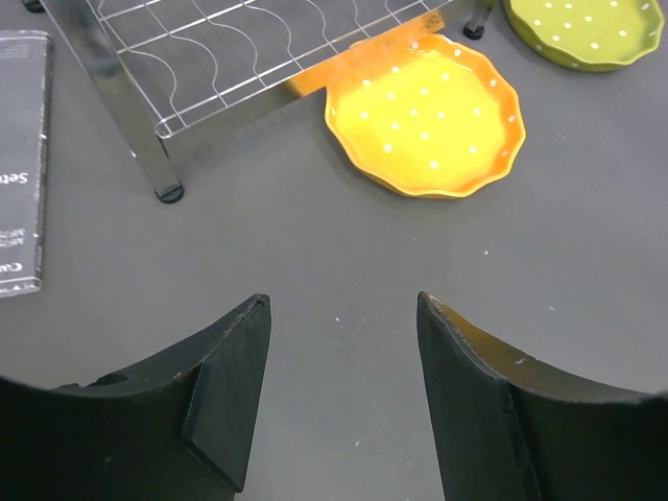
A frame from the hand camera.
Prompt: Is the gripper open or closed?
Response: The gripper is open, with a gap between its two fingers.

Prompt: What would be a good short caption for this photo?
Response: Gripper above a table with plates and a wire rack

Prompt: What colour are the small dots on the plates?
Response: White

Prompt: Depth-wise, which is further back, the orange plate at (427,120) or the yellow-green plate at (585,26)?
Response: yellow-green plate

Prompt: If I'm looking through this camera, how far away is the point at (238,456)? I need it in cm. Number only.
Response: 10.6

